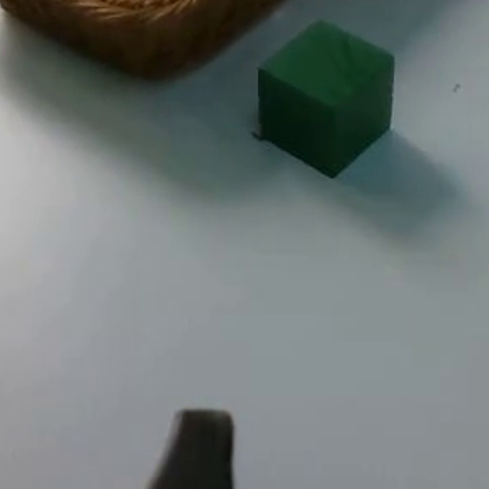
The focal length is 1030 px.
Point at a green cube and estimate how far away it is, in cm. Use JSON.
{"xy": [325, 85], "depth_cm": 50.6}
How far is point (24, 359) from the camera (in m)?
0.472
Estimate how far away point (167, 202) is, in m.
0.529
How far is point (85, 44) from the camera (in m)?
0.597
